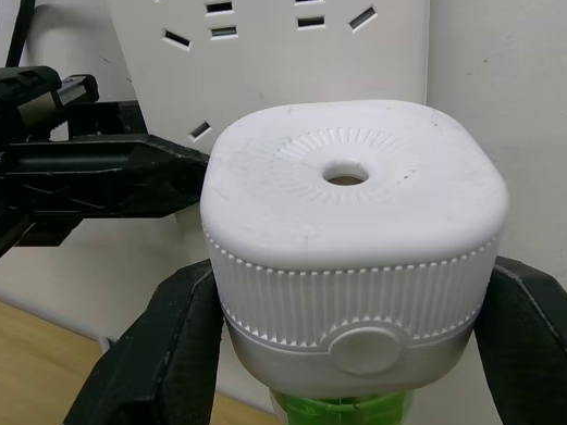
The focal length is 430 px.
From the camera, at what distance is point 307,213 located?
7.2 centimetres

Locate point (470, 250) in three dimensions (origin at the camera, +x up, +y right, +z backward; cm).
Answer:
(-0.6, 3.1, -6.8)

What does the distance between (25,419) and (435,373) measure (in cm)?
35.0

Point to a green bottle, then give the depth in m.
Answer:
(340, 420), 0.099 m

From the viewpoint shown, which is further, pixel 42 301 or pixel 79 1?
pixel 42 301

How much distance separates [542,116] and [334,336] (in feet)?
0.395

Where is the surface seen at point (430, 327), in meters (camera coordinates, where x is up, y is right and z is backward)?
(-0.021, 0.026, -0.074)

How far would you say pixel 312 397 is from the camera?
84 mm

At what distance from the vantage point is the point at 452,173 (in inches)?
3.12

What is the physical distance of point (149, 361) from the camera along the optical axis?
0.064 m

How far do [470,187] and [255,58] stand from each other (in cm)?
7.6

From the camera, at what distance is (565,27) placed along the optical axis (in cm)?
12.8

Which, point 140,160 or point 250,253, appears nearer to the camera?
point 250,253

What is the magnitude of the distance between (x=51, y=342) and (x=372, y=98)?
0.375 metres

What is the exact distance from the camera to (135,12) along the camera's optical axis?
12.0cm

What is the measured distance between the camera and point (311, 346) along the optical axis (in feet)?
0.247

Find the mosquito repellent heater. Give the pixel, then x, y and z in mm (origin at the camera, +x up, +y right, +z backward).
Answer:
(349,233), at (-3, 11, -68)

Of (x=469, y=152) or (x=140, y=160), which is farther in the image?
(x=140, y=160)

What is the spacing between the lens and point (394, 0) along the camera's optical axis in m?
0.112
